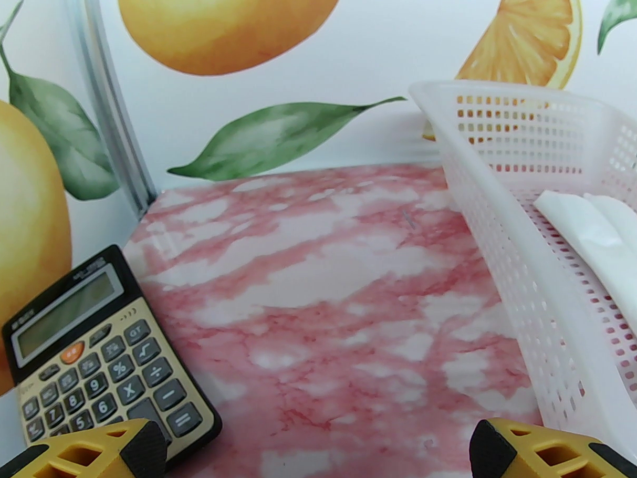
Q1. lateral offset of the white basket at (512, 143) from the gripper fingers in centimetres? A rough figure will do. Tell me briefly.
A1. Should be 21 centimeters to the right.

Q2. Quick one: fingertip distance to the calculator in centimetres? A rough figure will do. Tell me briefly.
A2. 18 centimeters.

Q3. Teleop check — nudging the hand 37 centimeters forward, would it still be short of the white basket?
A3. no

Q4. Vertical offset of the white basket w.r.t. gripper axis, end-effector frame. Measure in centimetres. A rough figure will do. Tell me briefly.
A4. It's 6 centimeters up.

